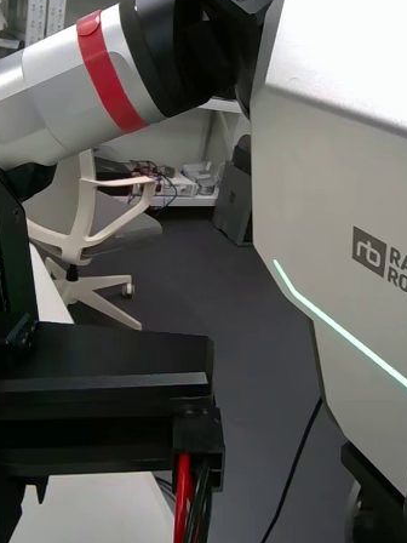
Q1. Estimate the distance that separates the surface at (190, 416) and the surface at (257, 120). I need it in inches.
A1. 5.7in.

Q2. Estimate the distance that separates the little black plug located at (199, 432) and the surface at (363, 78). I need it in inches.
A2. 5.1in.

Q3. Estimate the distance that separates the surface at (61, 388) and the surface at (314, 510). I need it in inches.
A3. 65.7in.

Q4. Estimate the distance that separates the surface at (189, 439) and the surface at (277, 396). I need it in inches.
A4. 78.3in.

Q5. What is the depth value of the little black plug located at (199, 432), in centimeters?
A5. 10.9cm.

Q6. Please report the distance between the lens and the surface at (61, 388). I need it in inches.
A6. 4.4in.

